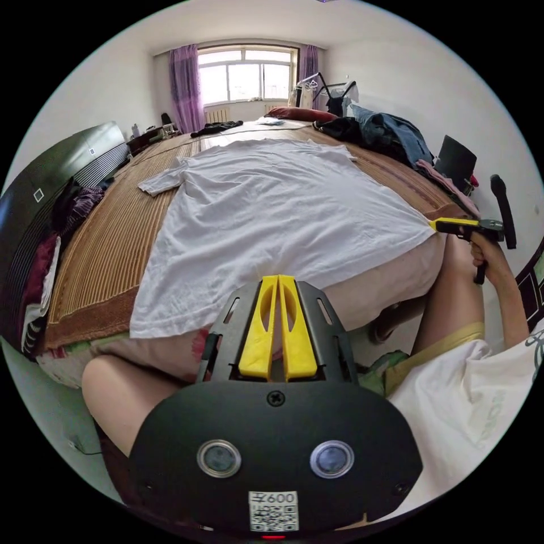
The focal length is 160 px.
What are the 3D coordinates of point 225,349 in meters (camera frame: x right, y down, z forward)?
(-0.023, 0.034, 0.070)

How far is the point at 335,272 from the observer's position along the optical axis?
0.777 ft

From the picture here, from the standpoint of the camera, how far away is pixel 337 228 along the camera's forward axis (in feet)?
0.95

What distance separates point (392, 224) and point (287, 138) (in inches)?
32.68

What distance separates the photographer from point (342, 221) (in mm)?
302

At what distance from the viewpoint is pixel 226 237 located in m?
0.28

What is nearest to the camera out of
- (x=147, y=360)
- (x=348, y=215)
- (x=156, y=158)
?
(x=147, y=360)

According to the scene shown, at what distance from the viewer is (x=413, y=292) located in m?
0.35

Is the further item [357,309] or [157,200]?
[157,200]

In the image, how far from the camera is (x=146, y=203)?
14.98 inches

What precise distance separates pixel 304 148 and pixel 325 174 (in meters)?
0.34

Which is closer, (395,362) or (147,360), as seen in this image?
(147,360)

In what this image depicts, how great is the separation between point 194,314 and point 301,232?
0.727 ft

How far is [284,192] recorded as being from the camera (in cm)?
36.0

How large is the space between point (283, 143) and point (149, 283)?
880 millimetres

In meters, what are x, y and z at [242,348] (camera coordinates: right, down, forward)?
(-0.016, 0.034, 0.072)

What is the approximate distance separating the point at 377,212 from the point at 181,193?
0.53 m

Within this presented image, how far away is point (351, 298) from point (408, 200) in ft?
1.50

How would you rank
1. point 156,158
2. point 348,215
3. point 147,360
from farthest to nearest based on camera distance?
1. point 156,158
2. point 348,215
3. point 147,360

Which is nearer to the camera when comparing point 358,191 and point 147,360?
point 147,360

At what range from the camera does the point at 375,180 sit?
45.4 cm

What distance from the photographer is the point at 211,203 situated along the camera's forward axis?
0.34 m

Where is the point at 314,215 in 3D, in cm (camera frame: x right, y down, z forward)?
(8.1, -12.6, 30.8)
